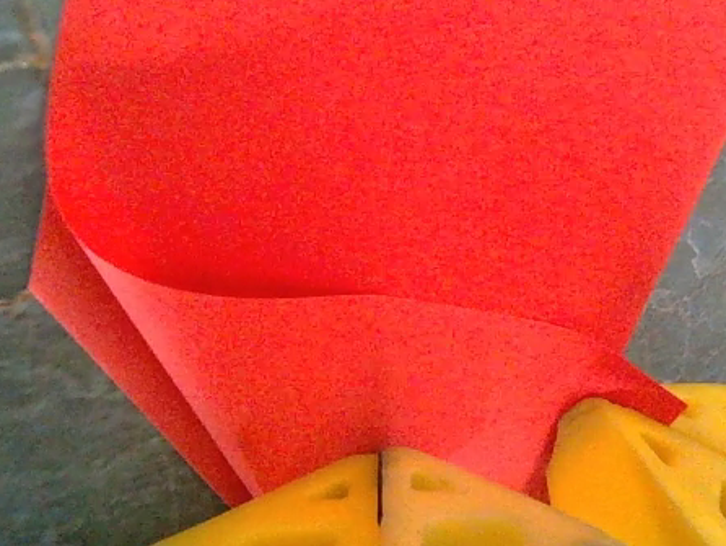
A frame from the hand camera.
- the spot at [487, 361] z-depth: 96 millimetres.
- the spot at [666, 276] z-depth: 117 millimetres.
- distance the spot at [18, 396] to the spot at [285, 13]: 45 millimetres.
